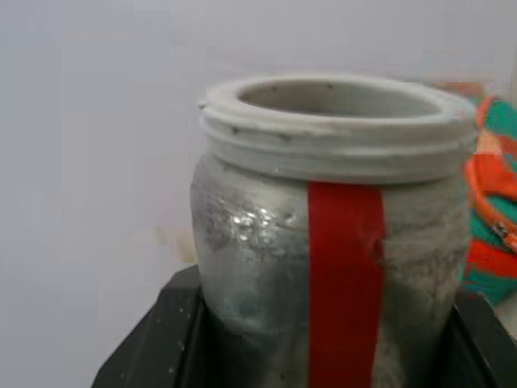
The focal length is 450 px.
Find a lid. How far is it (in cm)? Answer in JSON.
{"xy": [312, 126], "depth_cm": 5.5}
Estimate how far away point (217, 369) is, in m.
0.077
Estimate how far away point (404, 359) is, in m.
0.068
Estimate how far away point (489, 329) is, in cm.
7.0
